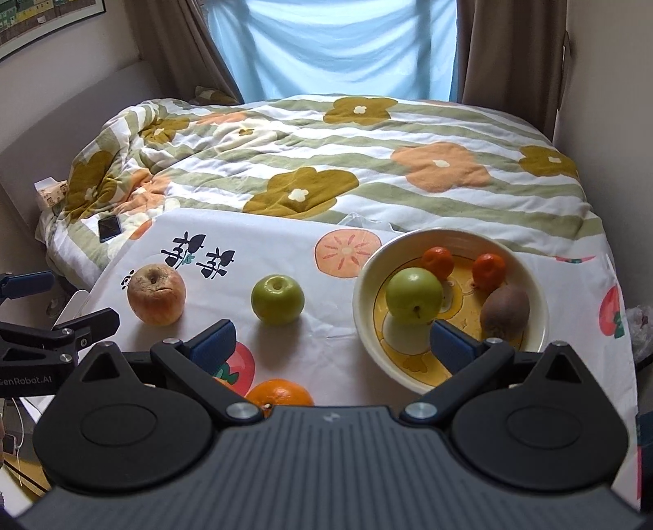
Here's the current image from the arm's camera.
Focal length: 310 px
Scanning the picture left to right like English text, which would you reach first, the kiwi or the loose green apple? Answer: the loose green apple
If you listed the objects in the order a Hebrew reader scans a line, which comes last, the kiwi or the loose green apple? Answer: the loose green apple
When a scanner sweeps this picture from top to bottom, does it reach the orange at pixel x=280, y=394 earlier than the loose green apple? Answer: no
